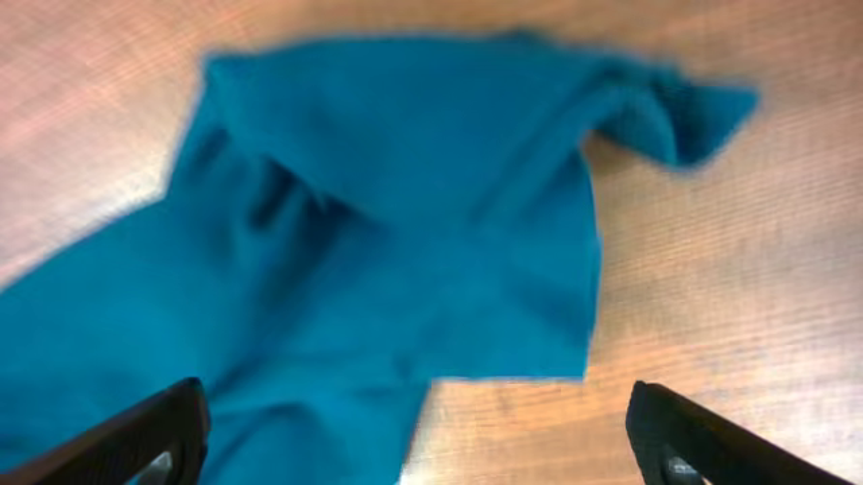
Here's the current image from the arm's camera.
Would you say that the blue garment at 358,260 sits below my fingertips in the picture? No.
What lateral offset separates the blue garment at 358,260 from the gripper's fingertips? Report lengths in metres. Left by 0.031m.
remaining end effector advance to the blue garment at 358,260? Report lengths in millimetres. 99mm.
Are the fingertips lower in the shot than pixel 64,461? No.
